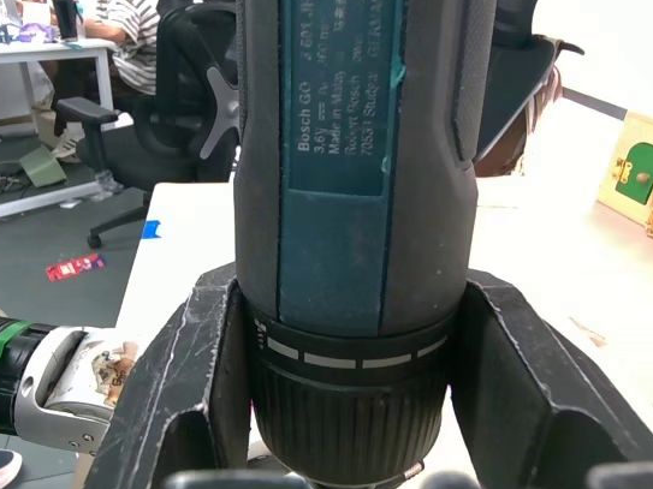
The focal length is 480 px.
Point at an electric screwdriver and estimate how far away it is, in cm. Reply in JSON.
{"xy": [367, 35], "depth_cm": 5.7}
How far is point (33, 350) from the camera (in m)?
0.226
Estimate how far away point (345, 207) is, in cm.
6.2
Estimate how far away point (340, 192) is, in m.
0.062
